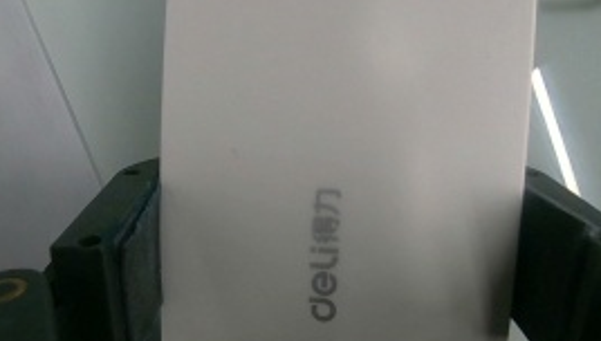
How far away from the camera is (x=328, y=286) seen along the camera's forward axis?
3.32 inches

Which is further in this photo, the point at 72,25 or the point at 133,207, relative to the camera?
the point at 72,25

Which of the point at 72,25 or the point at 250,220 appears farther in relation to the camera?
the point at 72,25

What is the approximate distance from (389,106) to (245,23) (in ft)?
0.091

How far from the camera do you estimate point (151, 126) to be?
11.7 cm

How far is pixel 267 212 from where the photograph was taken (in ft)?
0.273

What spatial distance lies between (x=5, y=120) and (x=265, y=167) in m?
0.065

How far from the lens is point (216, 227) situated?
0.084 meters

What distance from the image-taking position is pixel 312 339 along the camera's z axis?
0.086 meters

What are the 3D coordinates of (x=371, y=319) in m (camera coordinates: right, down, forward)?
(0.012, 0.026, 0.085)

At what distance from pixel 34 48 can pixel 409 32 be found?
0.090 metres

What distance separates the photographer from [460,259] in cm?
8.4

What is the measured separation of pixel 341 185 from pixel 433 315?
2.8 cm

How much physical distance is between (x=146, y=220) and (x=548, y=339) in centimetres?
6.8

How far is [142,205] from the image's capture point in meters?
0.079

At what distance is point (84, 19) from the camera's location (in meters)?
0.115

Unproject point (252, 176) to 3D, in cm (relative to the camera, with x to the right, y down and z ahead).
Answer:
(-0.8, 0.1, 8.3)

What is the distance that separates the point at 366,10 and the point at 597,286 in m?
0.054

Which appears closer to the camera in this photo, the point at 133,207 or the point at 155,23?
the point at 133,207

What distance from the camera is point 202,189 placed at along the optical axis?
3.30 inches

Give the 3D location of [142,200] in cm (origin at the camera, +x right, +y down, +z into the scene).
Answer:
(-2.6, 0.5, 8.0)
